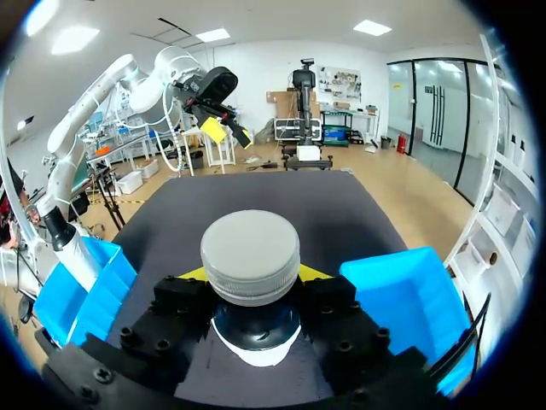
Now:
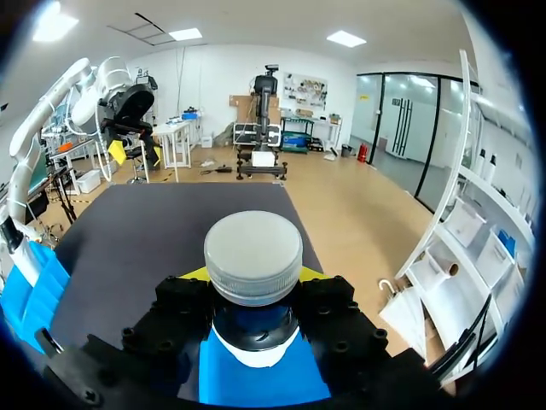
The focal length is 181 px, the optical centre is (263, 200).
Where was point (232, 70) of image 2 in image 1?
[265, 67]
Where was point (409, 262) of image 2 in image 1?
[453, 253]
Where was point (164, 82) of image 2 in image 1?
hidden
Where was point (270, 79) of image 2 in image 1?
[307, 73]
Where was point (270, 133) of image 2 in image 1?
[313, 127]
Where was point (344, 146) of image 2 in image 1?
[383, 137]
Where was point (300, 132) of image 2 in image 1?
[340, 125]
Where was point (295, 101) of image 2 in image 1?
[331, 94]
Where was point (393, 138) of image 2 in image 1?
[430, 128]
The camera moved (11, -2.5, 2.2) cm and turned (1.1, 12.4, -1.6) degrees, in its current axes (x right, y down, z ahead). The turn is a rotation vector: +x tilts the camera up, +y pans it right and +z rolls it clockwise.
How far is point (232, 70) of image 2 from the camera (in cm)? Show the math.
In image 1: (265, 67)
Lens distortion: too large to triangulate
Depth by eye ≈ 316.9 cm
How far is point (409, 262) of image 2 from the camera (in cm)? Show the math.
In image 1: (453, 253)
Lens distortion: too large to triangulate
Depth by eye ≈ 92.8 cm
